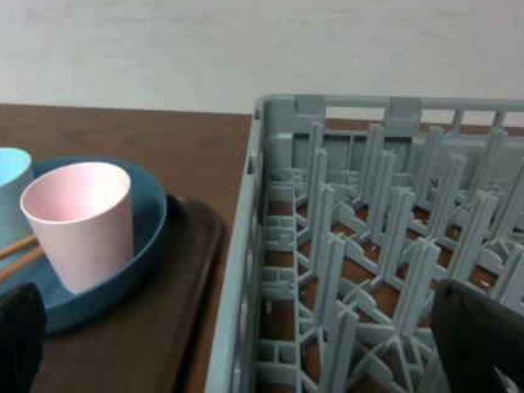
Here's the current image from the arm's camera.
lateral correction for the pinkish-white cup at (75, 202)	Left
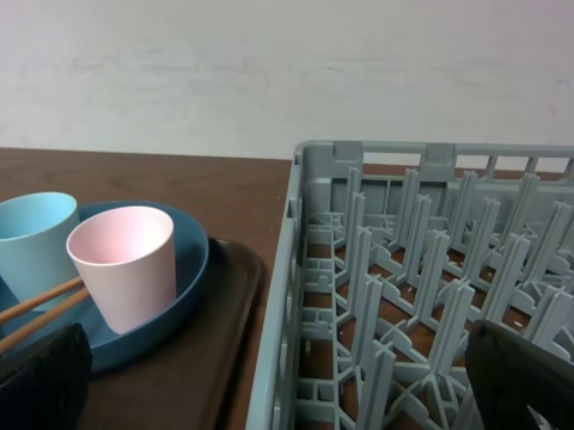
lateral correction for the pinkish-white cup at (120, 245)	Left
